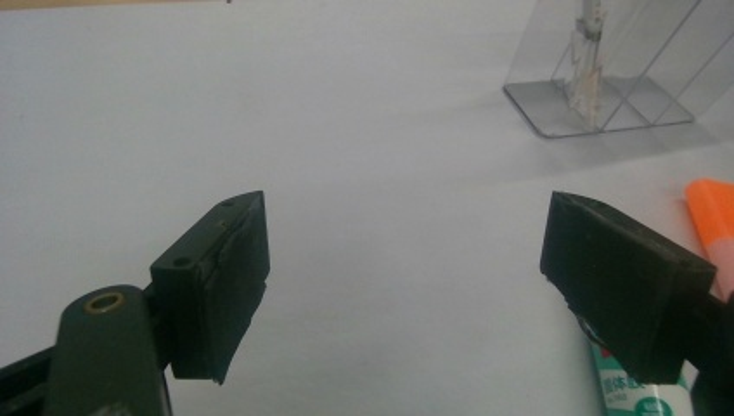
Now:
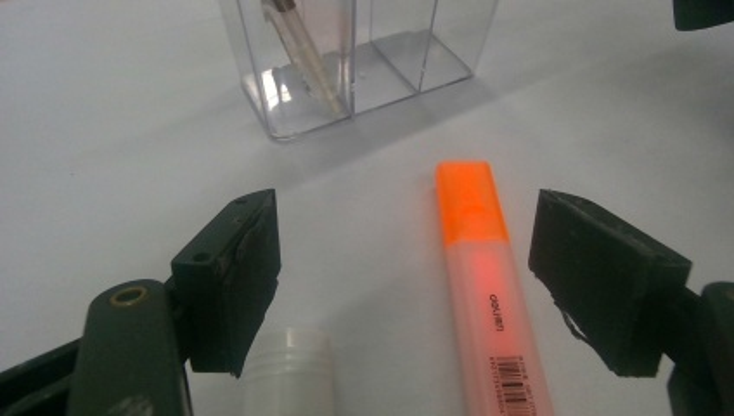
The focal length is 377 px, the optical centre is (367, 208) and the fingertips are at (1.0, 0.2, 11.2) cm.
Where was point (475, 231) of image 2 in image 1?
[730, 235]
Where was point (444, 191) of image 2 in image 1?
[700, 201]
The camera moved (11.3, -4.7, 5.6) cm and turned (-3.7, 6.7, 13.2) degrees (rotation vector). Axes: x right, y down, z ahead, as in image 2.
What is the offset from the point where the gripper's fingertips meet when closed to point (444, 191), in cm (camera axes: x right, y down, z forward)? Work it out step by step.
Match in image 1: (700, 201)
Lens distortion: small
Without the rotation = (700, 201) rotated by (3.7, -6.7, -13.2) degrees = (620, 113)
Shift in x = 620 - 444 = 176 px
Pixels from centre = 620 - 367 = 253 px
Depth = (focal length · move right - pixels from centre · move ahead) / shift = (377 · 11.3 - 253 · 5.6) / 176 = (4260.1 - 1416.8) / 176 = 2843.3 / 176 = 16.2 cm
Right of the camera = (x - centre x) · depth / focal length = (444 - 367) · 16.2 / 377 = 3.3 cm
Down from the camera = (y - centre y) · depth / focal length = (191 - 208) · 16.2 / 377 = -0.7 cm
From the fingertips = (right, down, depth) - fingertips = (3.3, -0.7, 16.2) - (1.0, 0.2, 11.2) = (2.3, -0.9, 5.0) cm
If I closed now, would that point be between the fingertips? no
